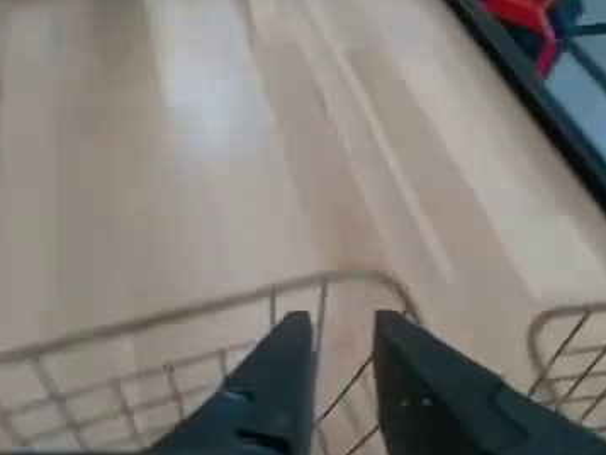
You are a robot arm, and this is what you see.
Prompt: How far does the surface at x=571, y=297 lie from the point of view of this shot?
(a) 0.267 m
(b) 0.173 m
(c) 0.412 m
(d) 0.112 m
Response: c

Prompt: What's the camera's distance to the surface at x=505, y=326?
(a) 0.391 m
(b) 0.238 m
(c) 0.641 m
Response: a

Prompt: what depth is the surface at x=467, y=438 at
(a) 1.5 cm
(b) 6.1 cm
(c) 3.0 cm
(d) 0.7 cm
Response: b

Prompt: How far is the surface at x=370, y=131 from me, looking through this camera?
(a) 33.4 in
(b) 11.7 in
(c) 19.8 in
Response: c

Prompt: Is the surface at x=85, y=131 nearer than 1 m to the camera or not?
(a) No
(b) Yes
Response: b

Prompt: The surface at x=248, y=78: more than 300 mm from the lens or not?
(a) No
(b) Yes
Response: b

